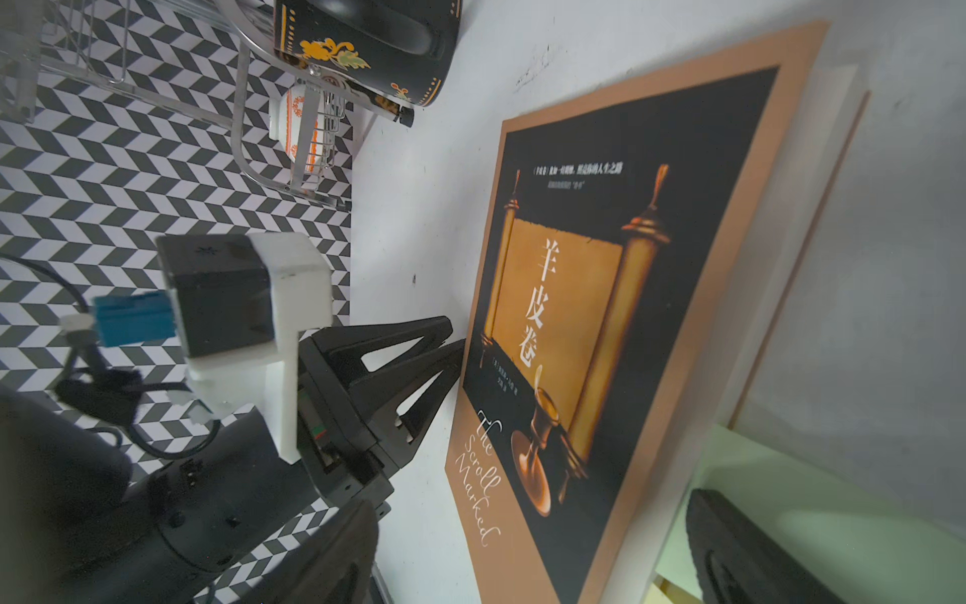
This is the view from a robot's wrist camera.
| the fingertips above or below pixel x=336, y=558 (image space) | above |
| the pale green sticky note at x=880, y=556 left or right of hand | right |
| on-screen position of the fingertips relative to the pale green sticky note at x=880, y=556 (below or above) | above |
